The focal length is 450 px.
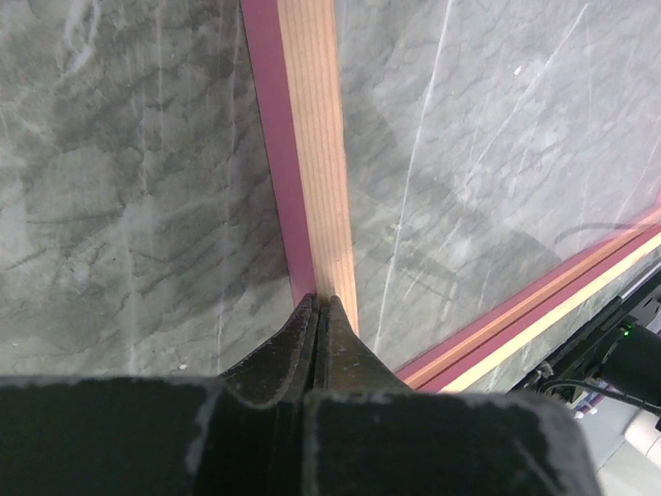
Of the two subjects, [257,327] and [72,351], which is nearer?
[72,351]

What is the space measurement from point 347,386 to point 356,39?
10.5 centimetres

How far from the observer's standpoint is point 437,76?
160 millimetres

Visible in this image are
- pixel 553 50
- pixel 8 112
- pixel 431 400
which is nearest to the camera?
pixel 431 400

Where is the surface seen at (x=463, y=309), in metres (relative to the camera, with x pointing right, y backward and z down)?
(0.074, -0.244, 0.034)

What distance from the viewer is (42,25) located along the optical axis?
0.306ft

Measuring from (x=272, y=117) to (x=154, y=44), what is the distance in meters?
0.03

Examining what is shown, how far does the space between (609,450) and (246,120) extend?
909 millimetres

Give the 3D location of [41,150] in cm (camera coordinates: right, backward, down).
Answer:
(-6.6, -10.3, -2.2)

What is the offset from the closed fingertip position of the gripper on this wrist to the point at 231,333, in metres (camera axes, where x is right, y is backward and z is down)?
(-0.032, -0.010, 0.012)

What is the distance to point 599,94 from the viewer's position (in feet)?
0.74

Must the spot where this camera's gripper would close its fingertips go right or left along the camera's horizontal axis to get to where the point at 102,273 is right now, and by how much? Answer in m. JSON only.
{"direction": "left", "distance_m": 0.060}

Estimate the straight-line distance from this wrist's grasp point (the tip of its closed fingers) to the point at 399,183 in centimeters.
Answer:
5.7

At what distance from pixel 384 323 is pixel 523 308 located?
11.8 centimetres

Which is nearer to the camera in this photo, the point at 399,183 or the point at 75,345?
the point at 75,345

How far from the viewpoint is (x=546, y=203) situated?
0.801 feet

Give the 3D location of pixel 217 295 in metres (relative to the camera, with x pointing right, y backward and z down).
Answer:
(-0.037, -0.148, 0.016)

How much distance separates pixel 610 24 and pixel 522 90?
0.208 ft

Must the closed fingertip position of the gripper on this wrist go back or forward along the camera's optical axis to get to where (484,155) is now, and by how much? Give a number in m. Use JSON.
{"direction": "forward", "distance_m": 0.046}

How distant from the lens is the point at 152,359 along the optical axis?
14.5cm

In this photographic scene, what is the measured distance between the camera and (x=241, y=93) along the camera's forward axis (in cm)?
12.3

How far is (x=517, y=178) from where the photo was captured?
0.715ft

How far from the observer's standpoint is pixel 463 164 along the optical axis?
189 millimetres

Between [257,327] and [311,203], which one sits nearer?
[311,203]

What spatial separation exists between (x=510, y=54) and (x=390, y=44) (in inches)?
2.51

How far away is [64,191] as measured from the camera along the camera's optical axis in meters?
0.11

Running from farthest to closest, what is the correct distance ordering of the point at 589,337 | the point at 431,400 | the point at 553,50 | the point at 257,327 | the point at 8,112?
1. the point at 589,337
2. the point at 553,50
3. the point at 257,327
4. the point at 8,112
5. the point at 431,400
